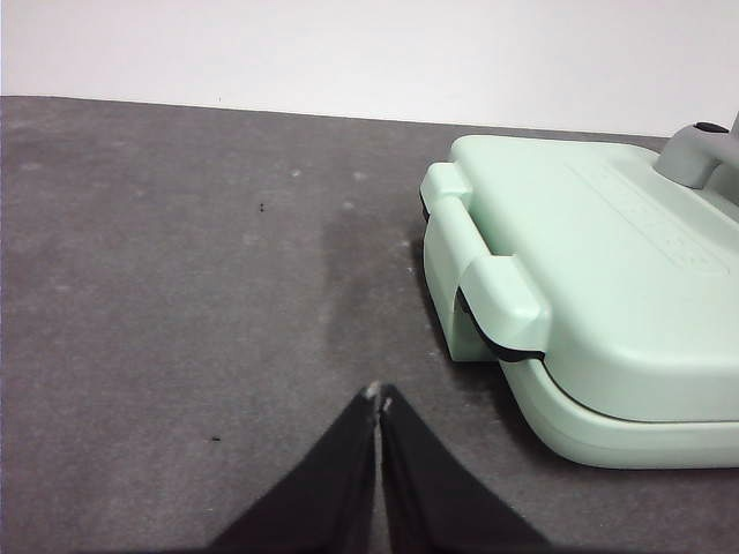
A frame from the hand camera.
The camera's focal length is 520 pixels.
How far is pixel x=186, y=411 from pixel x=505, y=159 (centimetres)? 25.1
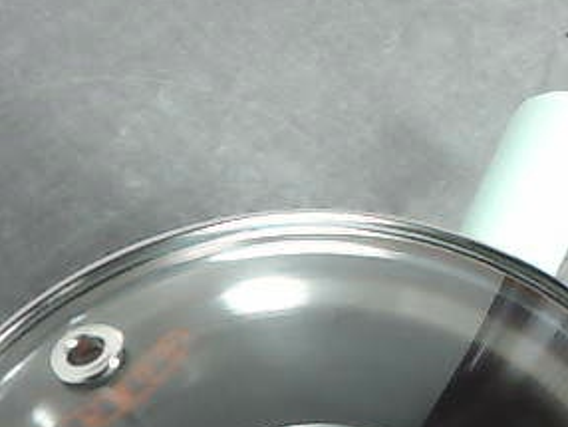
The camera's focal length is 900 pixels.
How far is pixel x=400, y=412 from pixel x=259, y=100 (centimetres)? 24.3
